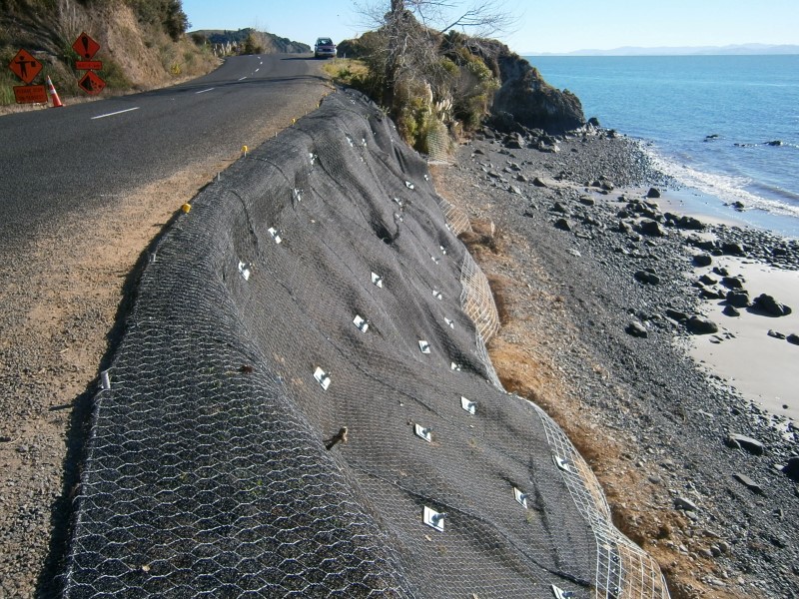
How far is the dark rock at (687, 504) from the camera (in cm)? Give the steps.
Edges: (673, 501), (697, 507)
True size ≈ 29.0 cm
Size in the image = √((697 − 673)² + (507 − 501)²) = 25 px
Focal length ≈ 610 px
Depth = focal length × true size / size in the image = 610 × 29.0 / 25 = 707.6 cm
